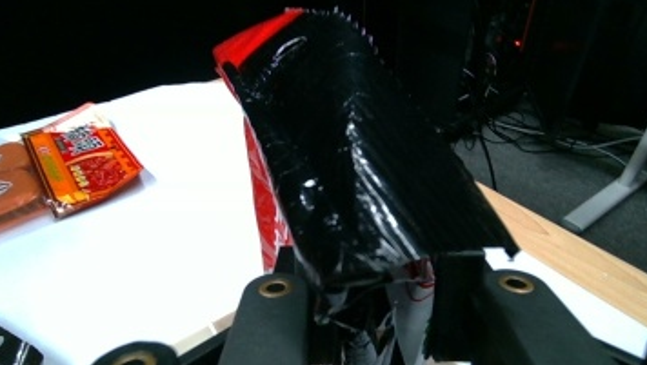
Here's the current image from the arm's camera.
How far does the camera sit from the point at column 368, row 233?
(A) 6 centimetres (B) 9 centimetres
(A) 6 centimetres
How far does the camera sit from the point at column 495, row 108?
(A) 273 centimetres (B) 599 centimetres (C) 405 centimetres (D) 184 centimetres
(D) 184 centimetres
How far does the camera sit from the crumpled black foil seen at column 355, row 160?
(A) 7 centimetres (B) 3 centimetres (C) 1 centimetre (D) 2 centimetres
(A) 7 centimetres
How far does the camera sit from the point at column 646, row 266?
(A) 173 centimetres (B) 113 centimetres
(B) 113 centimetres
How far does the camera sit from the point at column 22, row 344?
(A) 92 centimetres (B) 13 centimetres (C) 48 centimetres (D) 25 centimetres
(D) 25 centimetres
